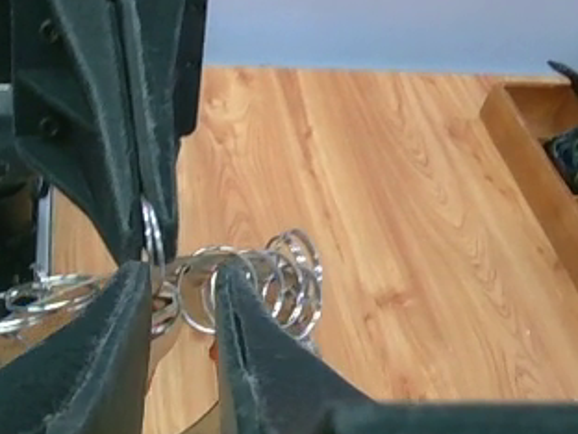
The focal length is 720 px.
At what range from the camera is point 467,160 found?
0.78 meters

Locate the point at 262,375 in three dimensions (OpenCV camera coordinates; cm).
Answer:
(-0.3, 1.9, 8.9)

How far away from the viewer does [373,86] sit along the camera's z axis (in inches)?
32.87

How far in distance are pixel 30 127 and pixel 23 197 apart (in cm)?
34.4

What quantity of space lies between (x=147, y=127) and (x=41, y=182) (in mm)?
434

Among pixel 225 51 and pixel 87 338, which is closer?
pixel 87 338

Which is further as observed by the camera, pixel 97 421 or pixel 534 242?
pixel 534 242

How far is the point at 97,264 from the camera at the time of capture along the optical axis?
0.58 metres

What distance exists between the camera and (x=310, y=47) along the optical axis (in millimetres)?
886

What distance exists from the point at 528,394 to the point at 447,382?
6.7 centimetres

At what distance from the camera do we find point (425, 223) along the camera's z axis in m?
0.70

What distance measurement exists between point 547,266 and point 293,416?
0.66 m

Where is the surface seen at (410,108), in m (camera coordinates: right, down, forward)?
(0.133, -0.122, 0.818)

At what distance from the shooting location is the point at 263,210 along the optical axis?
26.21 inches

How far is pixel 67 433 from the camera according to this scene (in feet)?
0.21

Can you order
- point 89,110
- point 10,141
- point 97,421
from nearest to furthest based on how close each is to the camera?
point 97,421 < point 89,110 < point 10,141

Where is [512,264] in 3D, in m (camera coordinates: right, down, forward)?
(0.202, 0.042, 0.686)

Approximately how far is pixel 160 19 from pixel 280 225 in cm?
47.9

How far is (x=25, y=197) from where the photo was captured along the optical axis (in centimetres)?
53.4

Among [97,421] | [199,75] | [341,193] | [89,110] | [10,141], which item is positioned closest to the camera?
[97,421]

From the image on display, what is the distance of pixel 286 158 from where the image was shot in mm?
720

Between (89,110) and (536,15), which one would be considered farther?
(536,15)

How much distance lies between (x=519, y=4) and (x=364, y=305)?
1.621 ft
